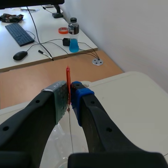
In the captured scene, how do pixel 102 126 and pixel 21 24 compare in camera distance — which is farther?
pixel 21 24

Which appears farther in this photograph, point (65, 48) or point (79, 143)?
point (65, 48)

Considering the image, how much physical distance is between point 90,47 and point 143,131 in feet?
2.519

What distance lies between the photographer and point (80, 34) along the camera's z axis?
1144mm

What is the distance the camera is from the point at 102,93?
0.440 meters

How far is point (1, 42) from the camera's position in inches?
40.19

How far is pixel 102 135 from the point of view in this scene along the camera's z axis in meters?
0.062

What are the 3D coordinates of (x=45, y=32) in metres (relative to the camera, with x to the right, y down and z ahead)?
(-0.329, -0.443, 1.154)

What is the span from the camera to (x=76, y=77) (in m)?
0.802

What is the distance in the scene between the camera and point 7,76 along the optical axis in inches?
30.90

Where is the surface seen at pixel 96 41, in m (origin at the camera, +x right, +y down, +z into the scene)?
(0.095, -0.330, 1.053)

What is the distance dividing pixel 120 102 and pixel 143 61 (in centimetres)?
38.0

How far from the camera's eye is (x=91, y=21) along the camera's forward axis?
1.027 m

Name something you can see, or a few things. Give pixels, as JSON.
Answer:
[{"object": "handle", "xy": [68, 82]}]

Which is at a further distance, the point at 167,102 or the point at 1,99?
the point at 1,99

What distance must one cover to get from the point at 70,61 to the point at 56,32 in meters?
0.416

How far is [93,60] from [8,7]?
0.805 m

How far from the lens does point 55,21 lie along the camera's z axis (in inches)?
51.67
